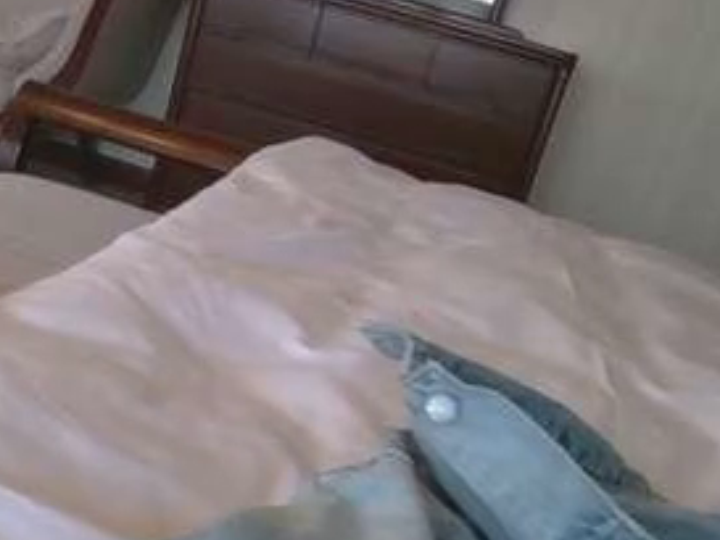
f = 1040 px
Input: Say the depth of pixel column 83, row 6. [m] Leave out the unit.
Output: 3.05
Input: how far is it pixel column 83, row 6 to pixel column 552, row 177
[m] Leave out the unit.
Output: 1.73
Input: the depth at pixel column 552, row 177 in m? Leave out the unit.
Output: 3.81
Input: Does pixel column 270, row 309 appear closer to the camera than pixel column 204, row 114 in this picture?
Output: yes
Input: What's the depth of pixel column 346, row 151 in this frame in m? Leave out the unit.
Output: 1.77
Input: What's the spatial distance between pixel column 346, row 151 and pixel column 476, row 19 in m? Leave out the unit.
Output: 1.73
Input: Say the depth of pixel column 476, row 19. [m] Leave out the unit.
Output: 3.36
